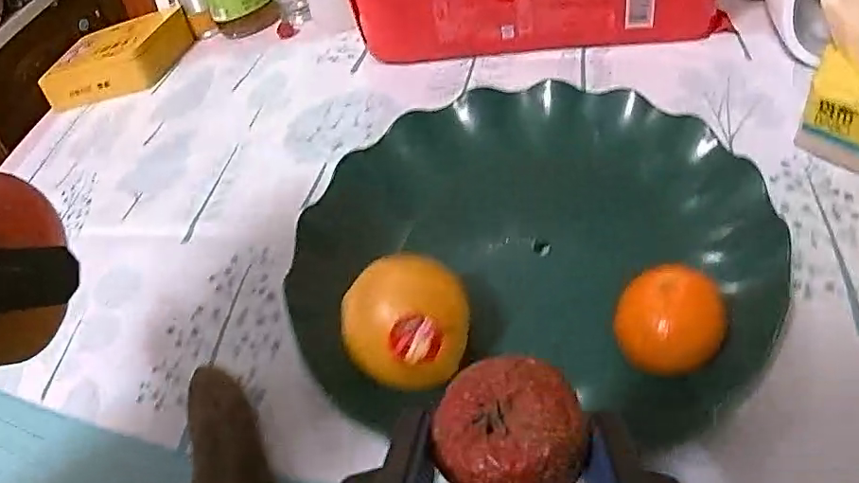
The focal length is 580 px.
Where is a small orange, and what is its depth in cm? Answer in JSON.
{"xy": [672, 317], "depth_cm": 22.0}
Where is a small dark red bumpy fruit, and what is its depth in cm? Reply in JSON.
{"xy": [508, 424], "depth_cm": 10.6}
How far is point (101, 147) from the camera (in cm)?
43.4
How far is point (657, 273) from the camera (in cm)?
23.2
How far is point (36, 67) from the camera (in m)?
1.036
